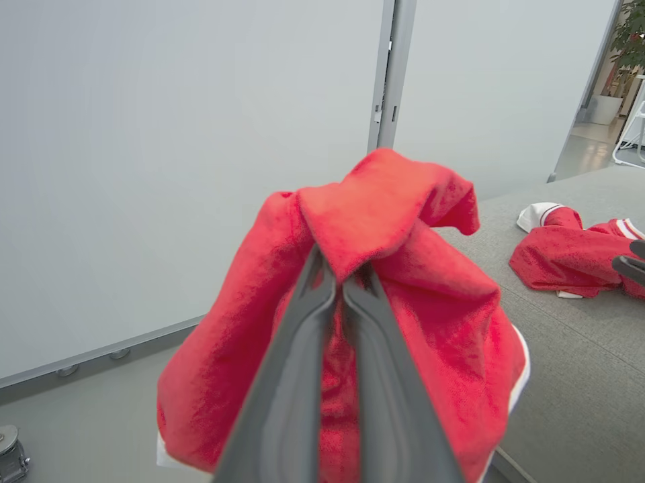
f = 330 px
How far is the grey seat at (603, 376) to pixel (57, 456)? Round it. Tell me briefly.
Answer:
About 78 centimetres, straight-line.
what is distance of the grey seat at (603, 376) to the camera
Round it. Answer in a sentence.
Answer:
It's 35 centimetres away.
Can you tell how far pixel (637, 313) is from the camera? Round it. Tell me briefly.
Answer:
37 centimetres from the camera.
